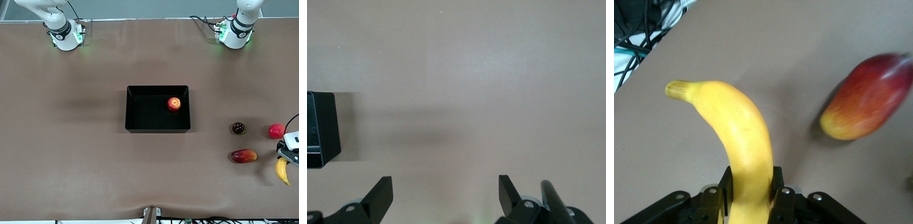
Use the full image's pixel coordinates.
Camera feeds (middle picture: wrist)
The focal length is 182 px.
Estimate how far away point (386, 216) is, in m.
0.694
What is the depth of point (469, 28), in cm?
57.7
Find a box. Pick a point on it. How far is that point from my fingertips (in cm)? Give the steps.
Where the fingertips would meet: at (445, 178), depth ≈ 16.4 cm
Box: at (321, 135), depth ≈ 53.4 cm
Ahead = object depth - fingertip depth = 53.4 - 16.4 = 37.0 cm
Right of the fingertips ≈ -39.5 cm
Down from the fingertips ≈ 0.9 cm
Straight-line distance = sqrt(ahead^2 + right^2 + down^2) = sqrt(37.0^2 + (-39.5)^2 + 0.9^2) = 54.1 cm
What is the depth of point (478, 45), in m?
0.585
